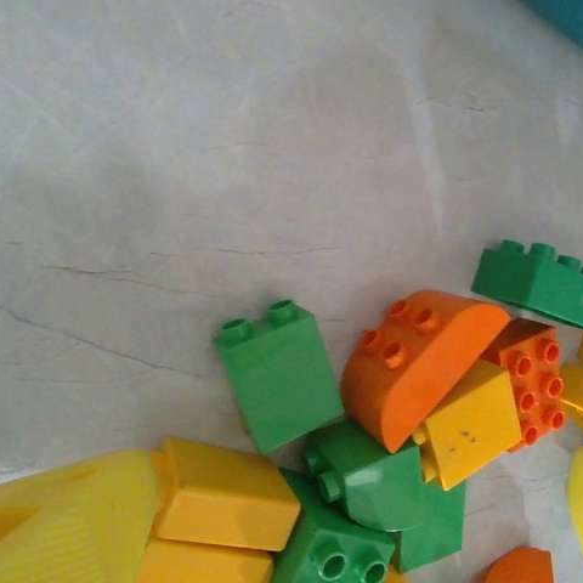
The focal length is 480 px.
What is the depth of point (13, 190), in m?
0.124
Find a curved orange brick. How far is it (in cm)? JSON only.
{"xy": [406, 363], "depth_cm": 15.5}
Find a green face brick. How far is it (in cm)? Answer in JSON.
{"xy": [273, 357], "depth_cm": 14.8}
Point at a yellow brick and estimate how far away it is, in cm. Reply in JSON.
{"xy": [225, 497], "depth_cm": 13.1}
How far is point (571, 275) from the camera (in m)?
0.181
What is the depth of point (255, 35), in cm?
14.5
